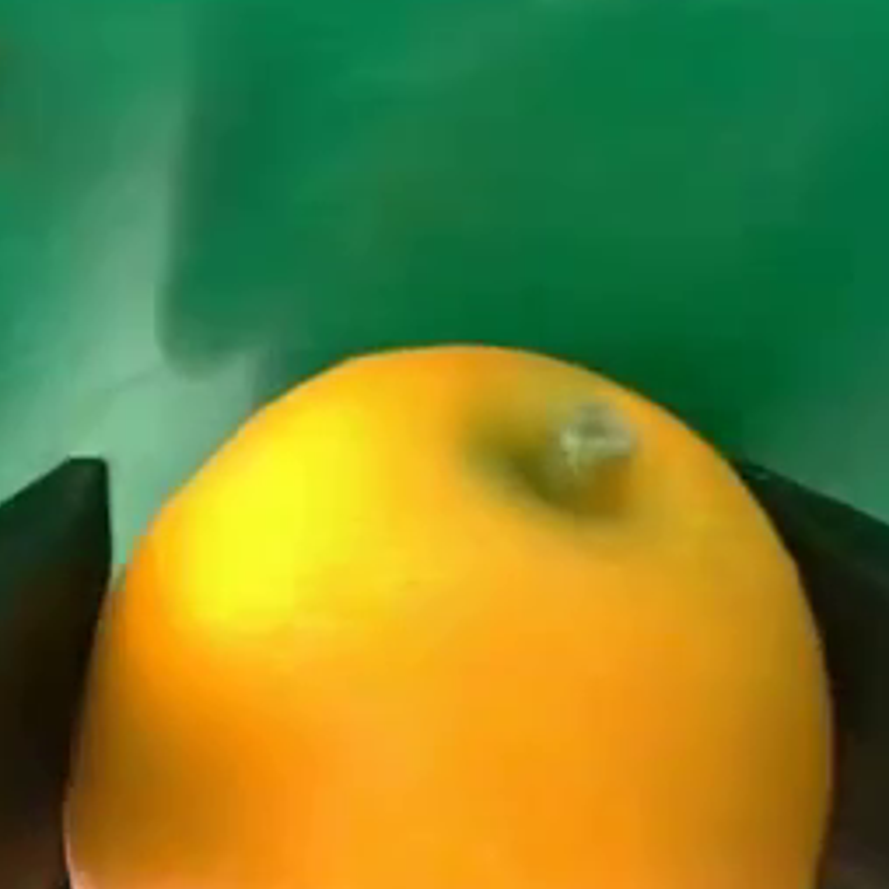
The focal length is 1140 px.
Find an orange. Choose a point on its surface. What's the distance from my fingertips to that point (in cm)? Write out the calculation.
Where the fingertips would meet: at (409, 506), depth ≈ 11.0 cm
Orange: at (460, 712), depth ≈ 6.8 cm
Forward = object depth - fingertip depth = 6.8 - 11.0 = -4.2 cm
Right of the fingertips ≈ -0.1 cm
Down from the fingertips ≈ 0.5 cm
Distance = sqrt(forward^2 + right^2 + down^2) = sqrt((-4.2)^2 + (-0.1)^2 + 0.5^2) = 4.2 cm
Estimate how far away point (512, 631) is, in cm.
7.0
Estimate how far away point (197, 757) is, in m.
0.07
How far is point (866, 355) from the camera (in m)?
0.10
